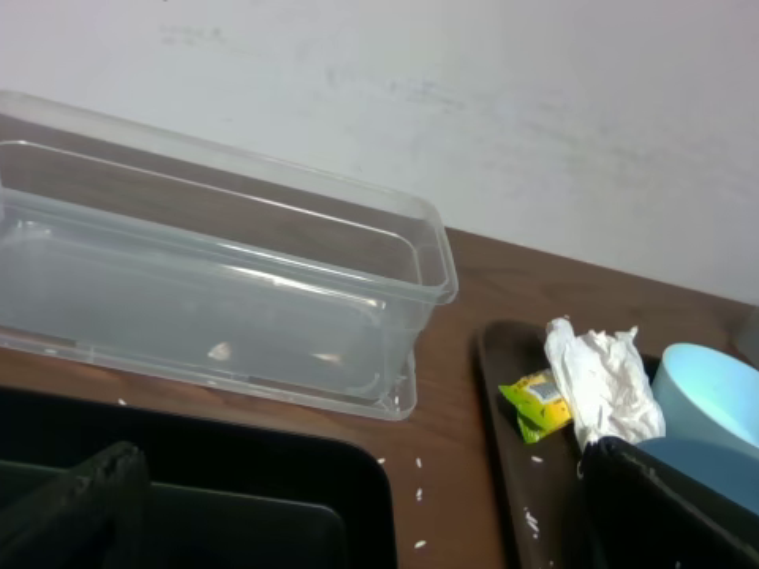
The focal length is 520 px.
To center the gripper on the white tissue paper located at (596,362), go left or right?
right
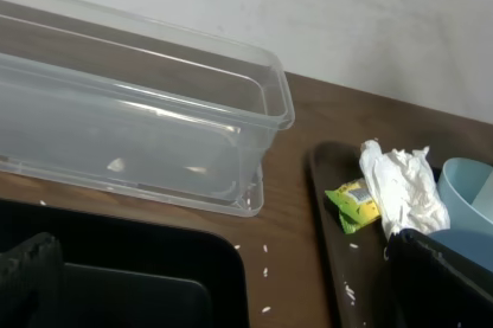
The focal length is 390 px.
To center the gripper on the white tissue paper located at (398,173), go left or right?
right
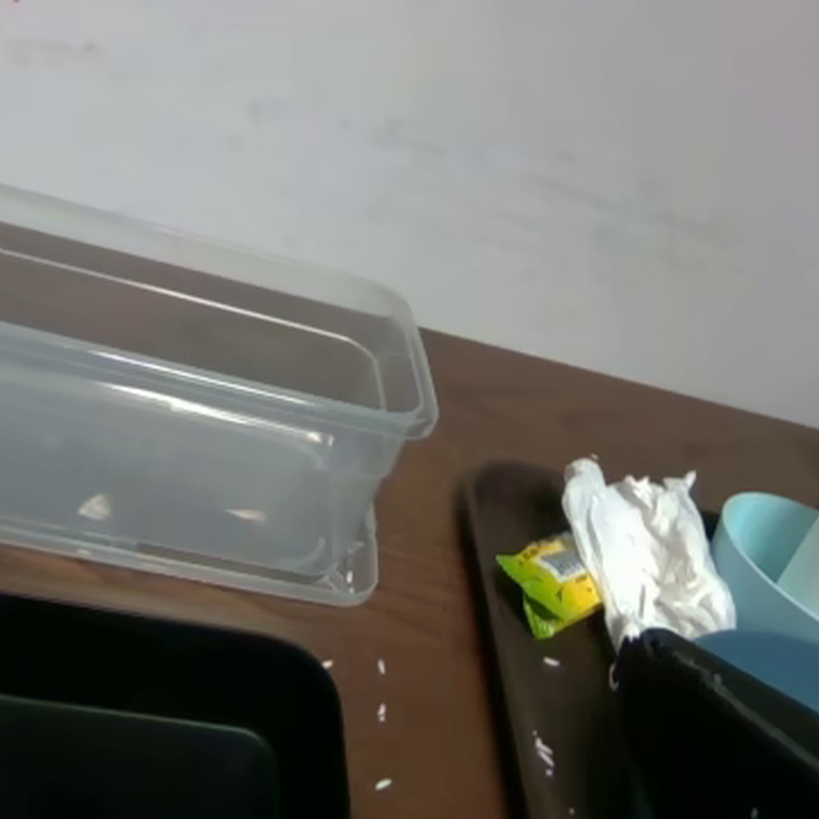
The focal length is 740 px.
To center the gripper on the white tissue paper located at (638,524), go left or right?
right
